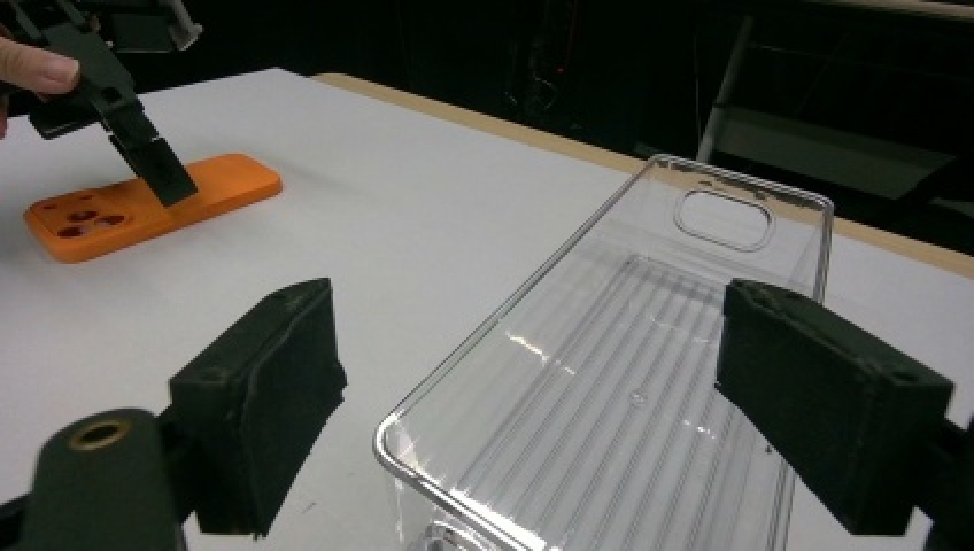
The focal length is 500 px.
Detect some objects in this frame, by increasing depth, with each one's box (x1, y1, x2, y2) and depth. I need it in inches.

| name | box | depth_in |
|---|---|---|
| clear plastic bin | [374, 156, 832, 551] | 9.3 |
| orange phone case | [23, 154, 283, 262] | 12.4 |

